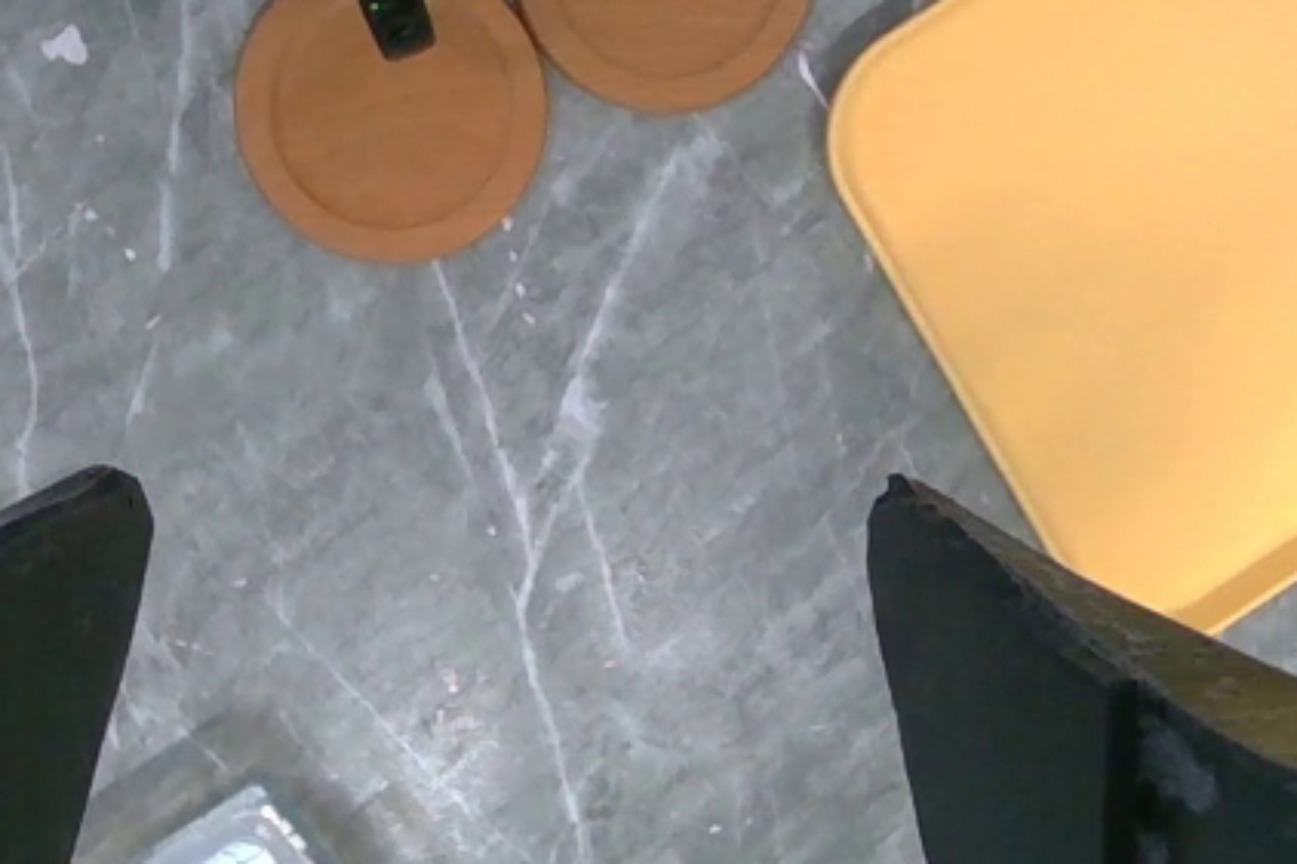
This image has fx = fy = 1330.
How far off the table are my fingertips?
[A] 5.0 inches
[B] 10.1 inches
B

